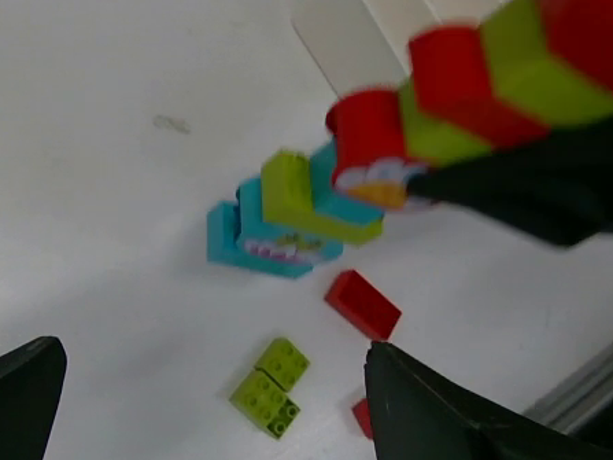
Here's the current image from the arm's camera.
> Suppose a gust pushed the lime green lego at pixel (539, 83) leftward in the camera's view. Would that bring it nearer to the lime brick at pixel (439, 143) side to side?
Yes.
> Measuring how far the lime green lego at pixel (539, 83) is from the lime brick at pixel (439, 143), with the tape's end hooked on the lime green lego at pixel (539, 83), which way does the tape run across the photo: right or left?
Left.
